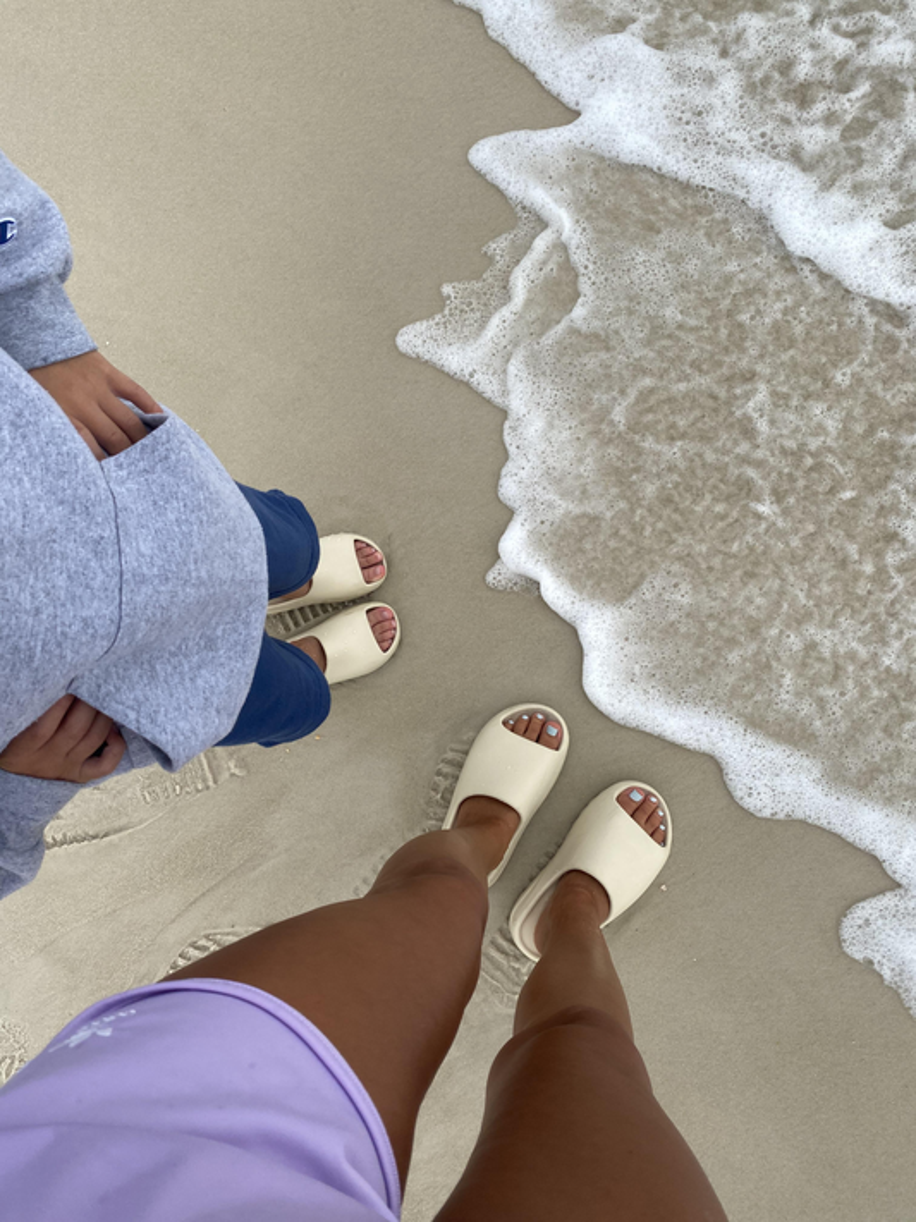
Query: need width of the cream slide located at (x=598, y=860)
A) 6.2 cm
B) 12.3 cm
C) 3.1 cm
D) 1.6 cm
Result: B) 12.3 cm
Query: How far back from the lens is the navy blue pants?
A) 91.1 cm
B) 137.2 cm
Result: A) 91.1 cm
Query: Along its longest axis, how long is the cream slide located at (x=598, y=860)?
A) 15.2 cm
B) 25.7 cm
Result: B) 25.7 cm
Query: Estimate how far from the lens the cream slide located at (x=598, y=860) is.
A) 369.0 cm
B) 166.6 cm
C) 247.9 cm
D) 111.9 cm
Result: D) 111.9 cm
